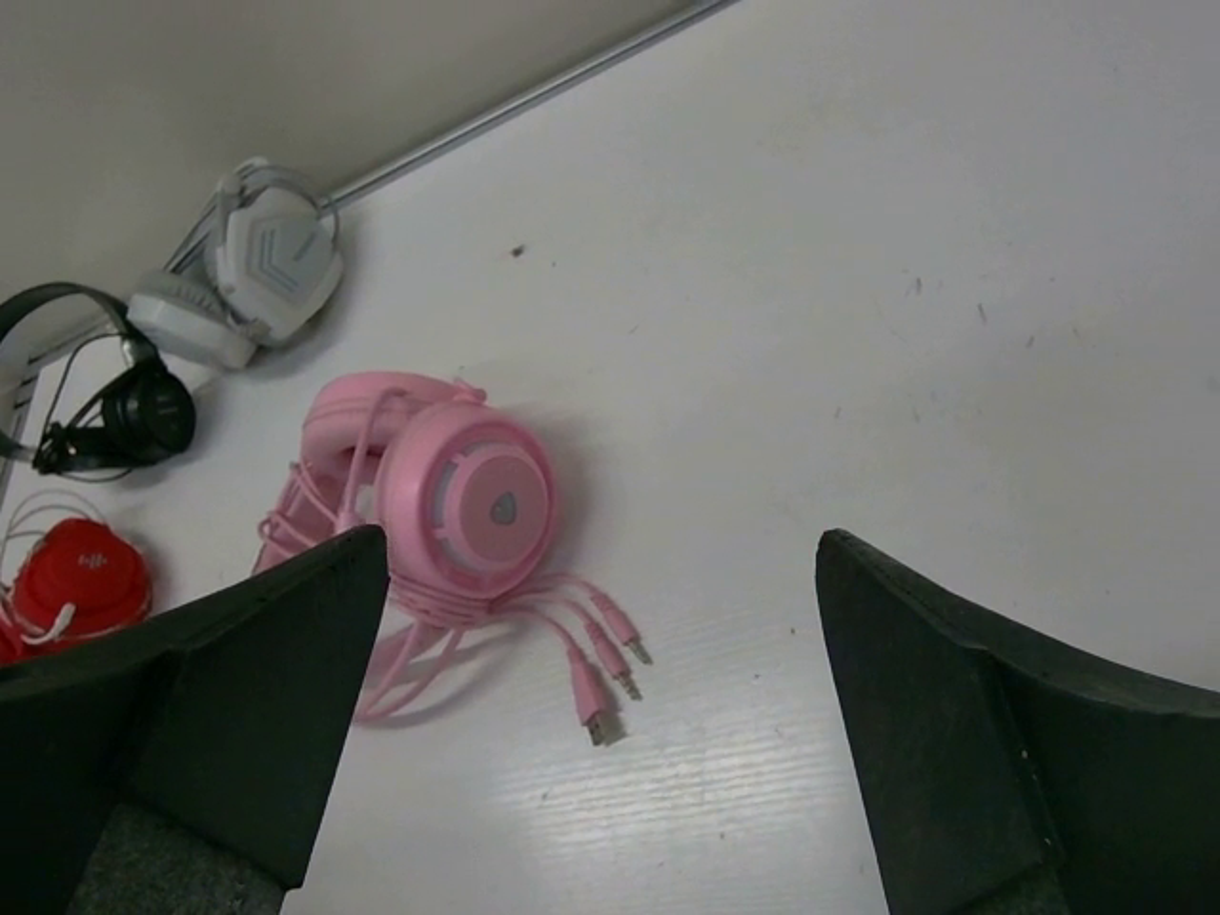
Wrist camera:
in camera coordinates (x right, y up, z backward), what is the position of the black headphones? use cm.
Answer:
(-36.9, 3.6, -56.8)
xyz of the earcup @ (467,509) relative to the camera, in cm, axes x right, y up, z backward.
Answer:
(-7.7, -2.8, -36.4)
